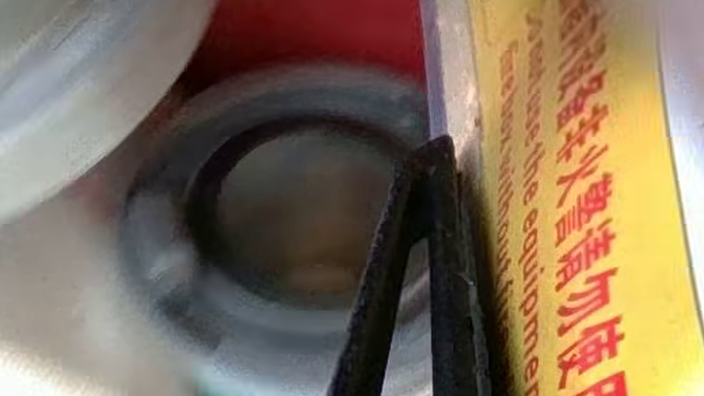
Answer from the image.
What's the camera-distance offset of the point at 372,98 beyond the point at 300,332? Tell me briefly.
5 cm.
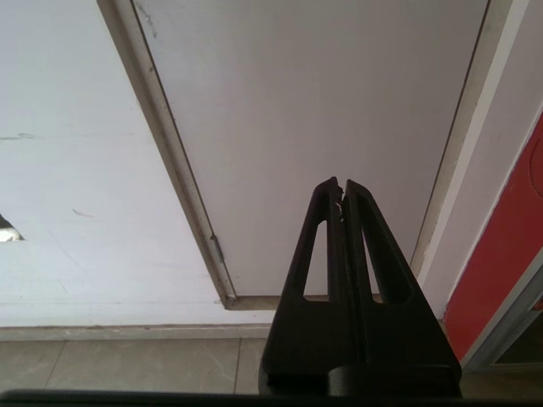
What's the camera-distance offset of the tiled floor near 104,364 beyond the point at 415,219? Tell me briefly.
42 cm.
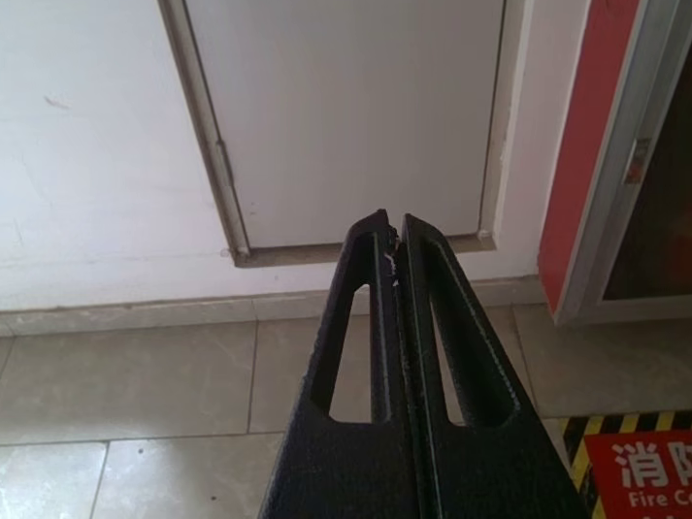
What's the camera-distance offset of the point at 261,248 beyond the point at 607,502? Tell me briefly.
22 cm.
